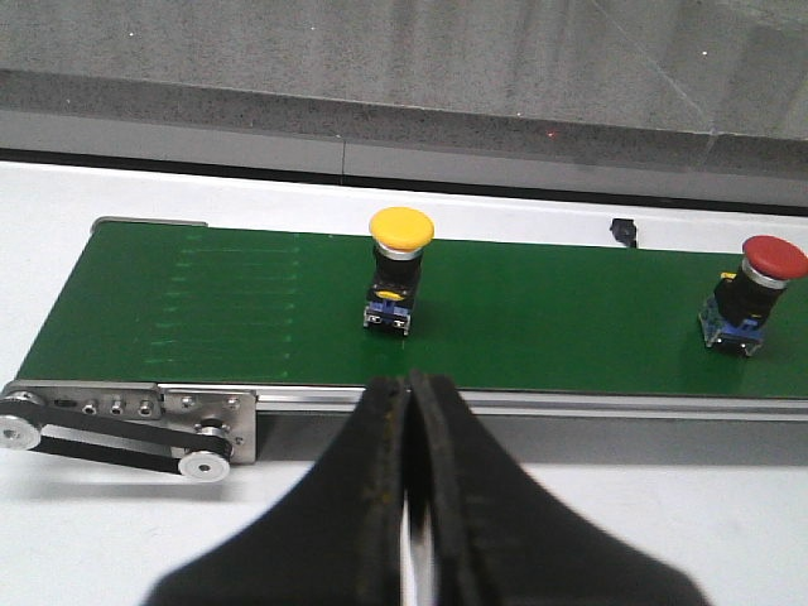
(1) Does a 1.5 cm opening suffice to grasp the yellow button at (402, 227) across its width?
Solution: no
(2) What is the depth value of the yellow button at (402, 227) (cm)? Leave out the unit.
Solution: 35.2
